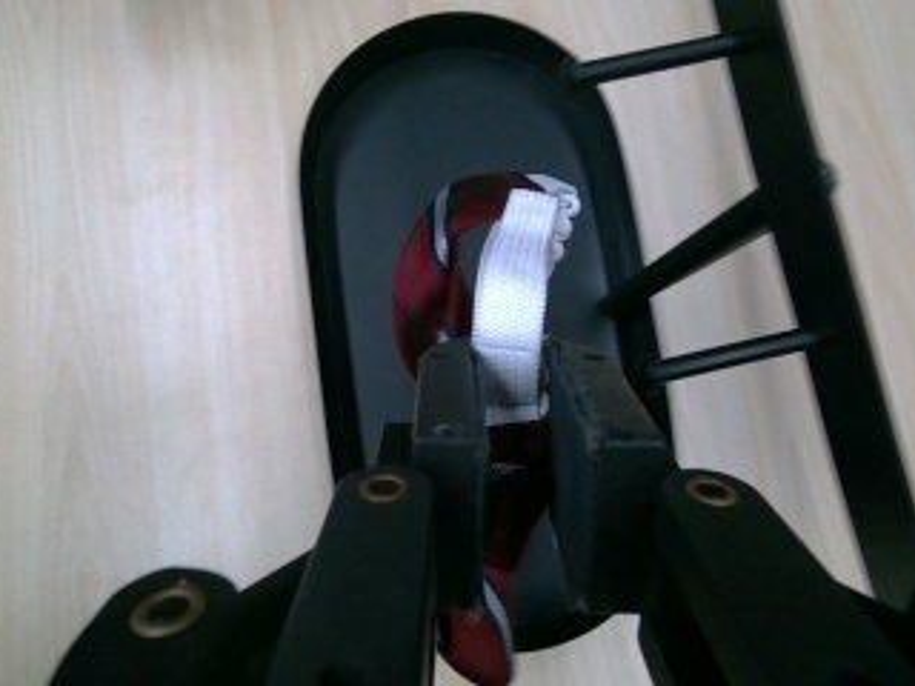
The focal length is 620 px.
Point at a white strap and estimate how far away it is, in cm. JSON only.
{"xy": [521, 250], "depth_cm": 11.1}
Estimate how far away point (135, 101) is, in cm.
32.3
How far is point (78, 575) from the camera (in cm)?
29.5
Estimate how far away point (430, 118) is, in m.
0.324
